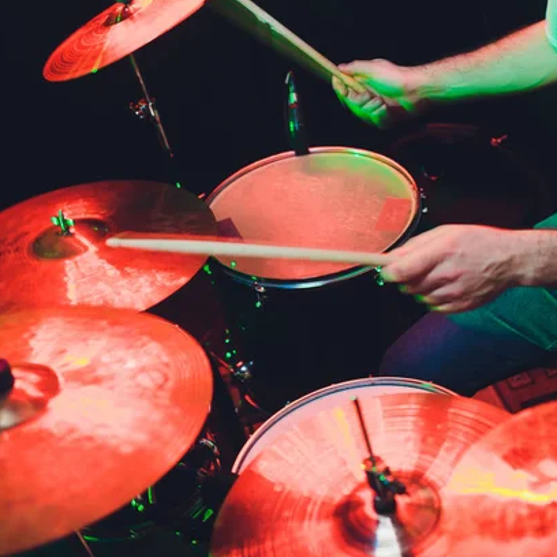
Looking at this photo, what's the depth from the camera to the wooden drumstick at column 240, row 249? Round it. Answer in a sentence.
The wooden drumstick at column 240, row 249 sits 96 centimetres from the camera.
